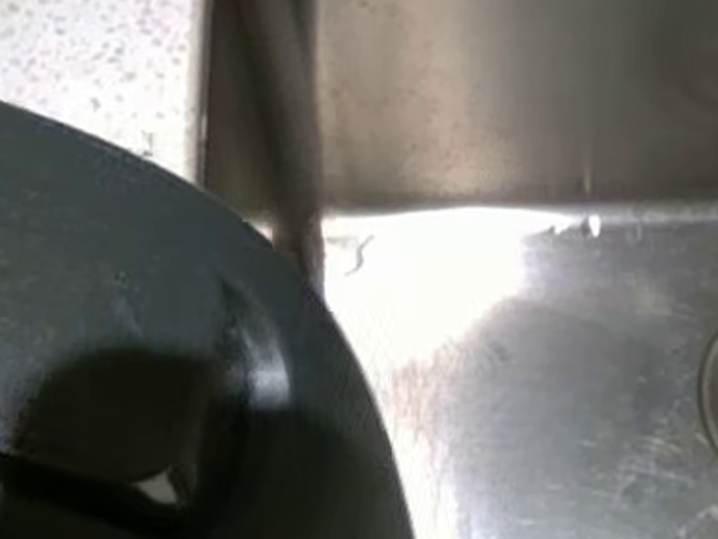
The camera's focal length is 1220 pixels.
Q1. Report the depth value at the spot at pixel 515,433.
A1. about 21.1 inches

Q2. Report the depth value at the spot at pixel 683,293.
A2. about 22.5 inches

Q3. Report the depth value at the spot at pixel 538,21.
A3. about 18.7 inches

